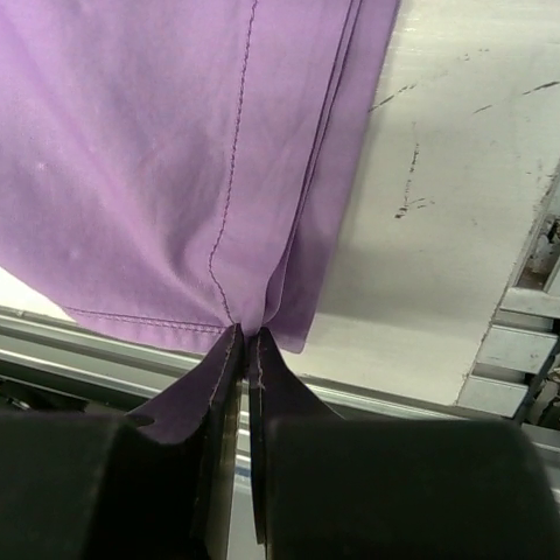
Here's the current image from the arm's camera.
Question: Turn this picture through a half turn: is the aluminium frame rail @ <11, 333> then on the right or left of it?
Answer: Right.

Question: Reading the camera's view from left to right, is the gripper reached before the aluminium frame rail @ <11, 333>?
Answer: No.

